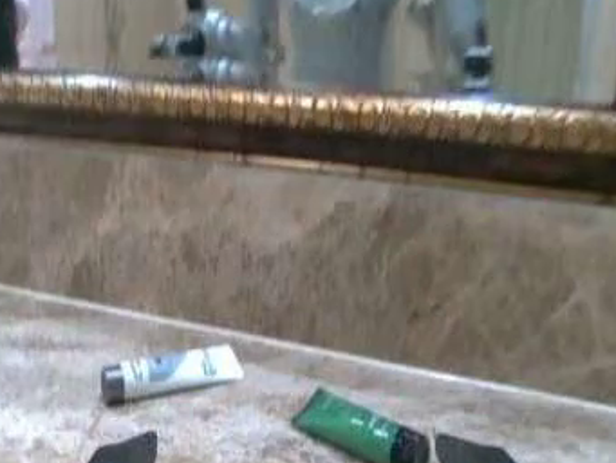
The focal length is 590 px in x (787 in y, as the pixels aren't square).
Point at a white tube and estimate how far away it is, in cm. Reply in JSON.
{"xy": [168, 373], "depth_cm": 45.0}
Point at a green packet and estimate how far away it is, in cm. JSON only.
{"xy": [360, 433], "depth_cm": 38.7}
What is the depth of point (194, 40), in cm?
119.3
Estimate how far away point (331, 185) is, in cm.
49.4
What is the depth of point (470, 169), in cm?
45.4
